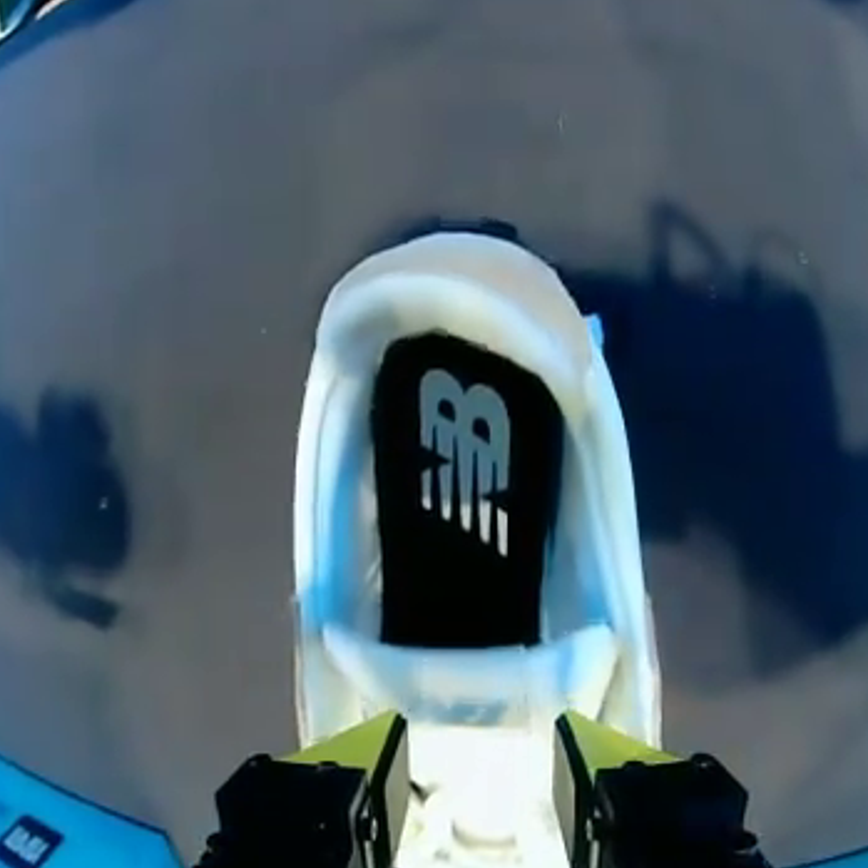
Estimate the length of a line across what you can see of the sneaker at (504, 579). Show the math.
Real span: about 8.7 cm
Opposite edges: (297, 584), (643, 577)
Span in pixels = sqrt((643 - 297)^2 + (584 - 577)^2) = 346 px
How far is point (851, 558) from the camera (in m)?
0.206
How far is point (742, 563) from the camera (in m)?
0.210
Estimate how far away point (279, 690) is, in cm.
23.9
